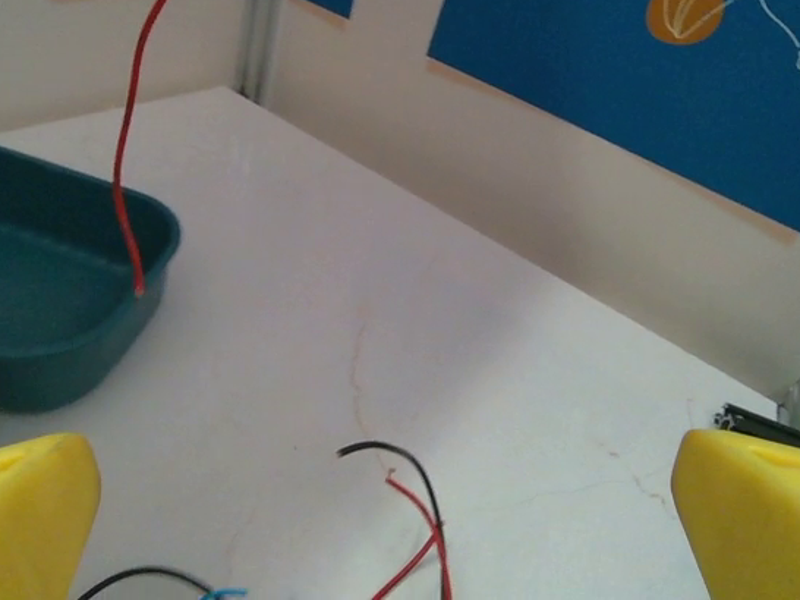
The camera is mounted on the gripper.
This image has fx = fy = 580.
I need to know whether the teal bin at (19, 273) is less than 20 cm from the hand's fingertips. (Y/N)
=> N.
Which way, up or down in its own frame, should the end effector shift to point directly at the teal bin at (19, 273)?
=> Down.
